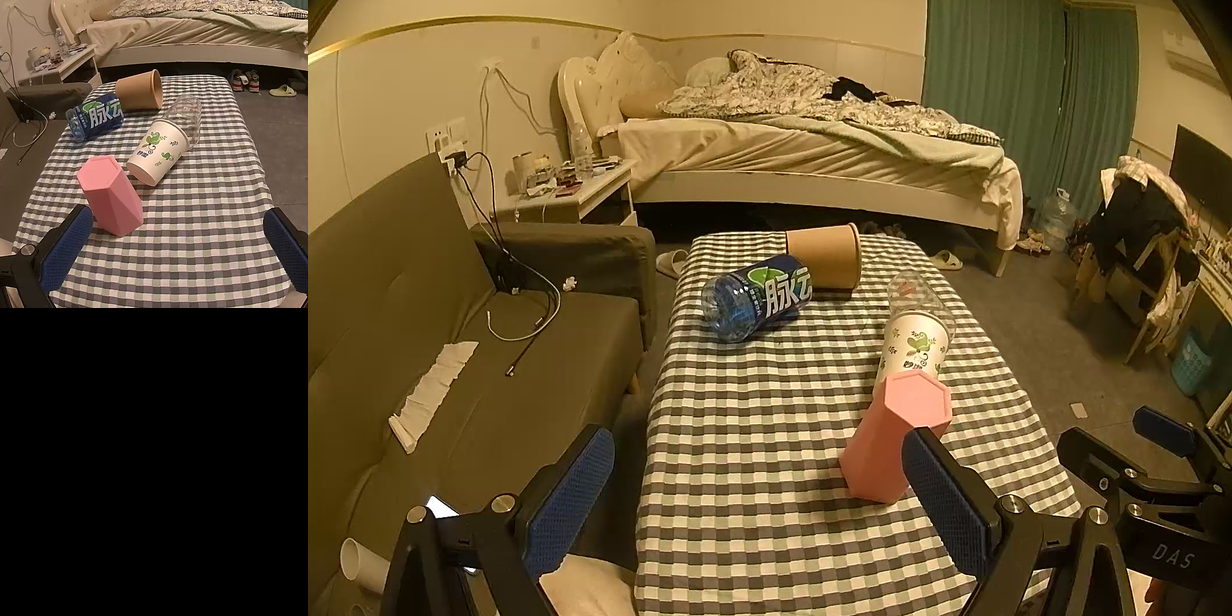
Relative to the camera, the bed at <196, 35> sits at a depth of 47.7 inches.
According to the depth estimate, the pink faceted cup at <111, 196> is 8.2 inches from the camera.
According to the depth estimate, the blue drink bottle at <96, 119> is 15.2 inches from the camera.
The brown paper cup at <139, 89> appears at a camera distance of 16.0 inches.
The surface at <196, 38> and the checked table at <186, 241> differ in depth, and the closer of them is the checked table at <186, 241>.
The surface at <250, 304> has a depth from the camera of 6.4 inches.
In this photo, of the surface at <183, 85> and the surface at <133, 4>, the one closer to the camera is the surface at <183, 85>.
